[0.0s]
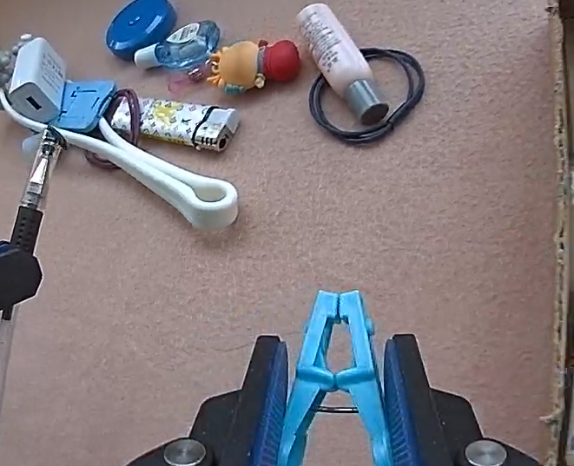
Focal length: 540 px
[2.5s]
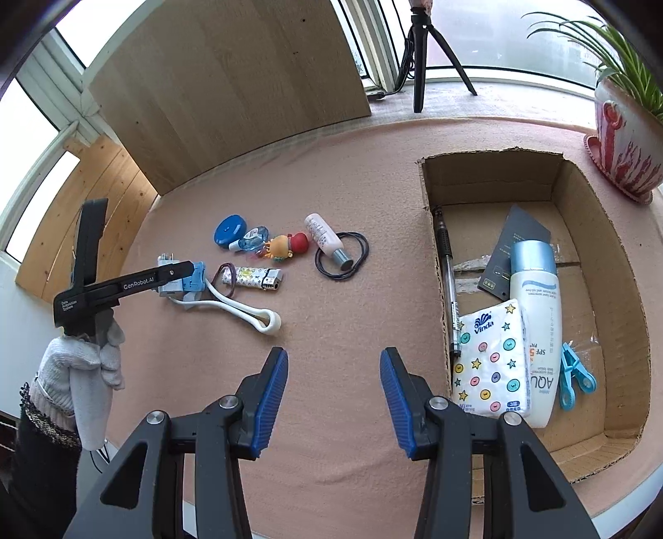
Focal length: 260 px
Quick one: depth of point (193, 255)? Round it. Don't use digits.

thirty-five centimetres

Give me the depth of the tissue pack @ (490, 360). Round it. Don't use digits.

thirteen centimetres

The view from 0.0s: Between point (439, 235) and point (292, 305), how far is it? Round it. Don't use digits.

seven centimetres

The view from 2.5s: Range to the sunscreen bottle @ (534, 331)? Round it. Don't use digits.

thirteen centimetres

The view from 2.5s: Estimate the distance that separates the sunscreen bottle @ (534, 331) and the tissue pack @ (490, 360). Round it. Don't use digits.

four centimetres

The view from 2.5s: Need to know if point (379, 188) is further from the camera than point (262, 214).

no

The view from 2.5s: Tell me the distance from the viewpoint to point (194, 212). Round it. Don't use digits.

forty-one centimetres

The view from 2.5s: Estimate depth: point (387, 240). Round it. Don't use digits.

twenty-four centimetres

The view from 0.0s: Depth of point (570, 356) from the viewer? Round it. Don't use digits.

fifteen centimetres

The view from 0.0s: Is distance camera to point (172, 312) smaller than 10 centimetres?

no

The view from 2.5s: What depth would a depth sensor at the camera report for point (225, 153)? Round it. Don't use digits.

forty-four centimetres

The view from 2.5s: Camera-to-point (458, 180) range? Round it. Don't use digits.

twenty centimetres

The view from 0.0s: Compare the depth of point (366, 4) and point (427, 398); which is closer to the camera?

point (427, 398)

